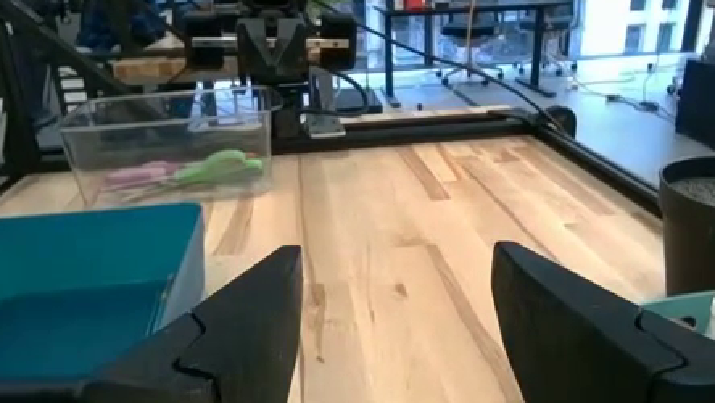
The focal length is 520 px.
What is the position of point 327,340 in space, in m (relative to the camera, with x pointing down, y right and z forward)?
(0.097, -0.021, 0.371)

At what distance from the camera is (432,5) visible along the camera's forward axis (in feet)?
14.838

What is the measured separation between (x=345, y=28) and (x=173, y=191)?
274mm

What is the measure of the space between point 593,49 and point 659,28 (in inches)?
23.94

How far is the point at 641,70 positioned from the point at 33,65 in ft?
17.294

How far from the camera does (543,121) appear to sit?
2.534 feet

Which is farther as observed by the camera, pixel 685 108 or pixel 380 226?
pixel 685 108

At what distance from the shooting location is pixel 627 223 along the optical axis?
513 mm

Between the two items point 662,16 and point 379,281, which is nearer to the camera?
point 379,281

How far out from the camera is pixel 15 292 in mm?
433

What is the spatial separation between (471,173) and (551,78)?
488.4cm

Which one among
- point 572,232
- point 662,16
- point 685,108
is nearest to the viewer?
point 572,232

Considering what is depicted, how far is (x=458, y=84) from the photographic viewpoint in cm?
486.6

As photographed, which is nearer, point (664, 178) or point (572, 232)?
point (664, 178)

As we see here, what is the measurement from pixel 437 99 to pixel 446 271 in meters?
4.078

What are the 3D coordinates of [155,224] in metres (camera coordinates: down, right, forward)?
(0.019, -0.167, 0.434)

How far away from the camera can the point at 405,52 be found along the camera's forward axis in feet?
15.608

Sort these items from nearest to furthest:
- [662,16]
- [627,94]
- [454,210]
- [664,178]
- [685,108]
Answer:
1. [664,178]
2. [454,210]
3. [685,108]
4. [627,94]
5. [662,16]

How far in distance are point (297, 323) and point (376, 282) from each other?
1.114ft

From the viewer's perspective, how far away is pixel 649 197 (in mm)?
538

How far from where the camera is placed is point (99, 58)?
174.7cm

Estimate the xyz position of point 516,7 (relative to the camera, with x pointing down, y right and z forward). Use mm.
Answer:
(-1760, 1439, 4673)

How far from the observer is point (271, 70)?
50.8 cm
